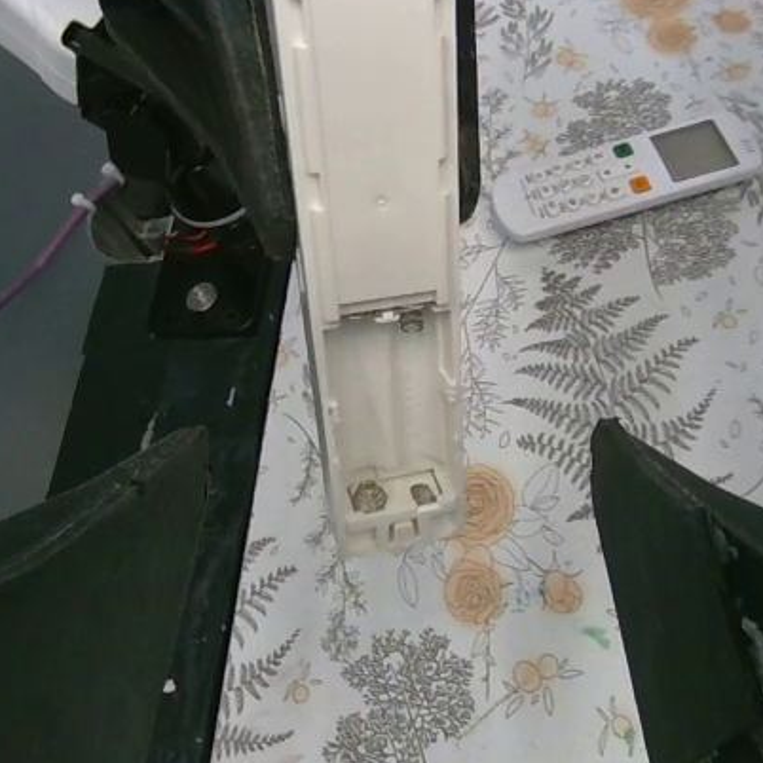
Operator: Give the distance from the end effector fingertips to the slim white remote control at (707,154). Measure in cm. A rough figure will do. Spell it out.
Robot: thirty-three centimetres
